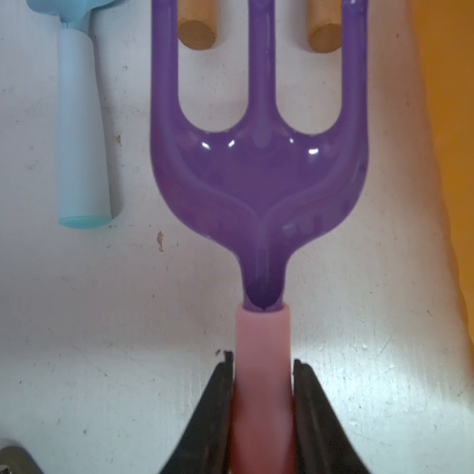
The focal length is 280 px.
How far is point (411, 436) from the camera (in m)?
0.147
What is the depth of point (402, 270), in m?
0.151
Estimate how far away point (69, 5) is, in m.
0.163
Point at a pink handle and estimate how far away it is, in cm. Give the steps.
Position in the image: (263, 423)
Edge pixels: (235, 389), (291, 389)
Size in pixels = 291 - 235 = 56 px
Actual size: about 1.7 cm
Distance = focal length * actual size / size in pixels = 280 * 1.7 / 56 = 8.5 cm
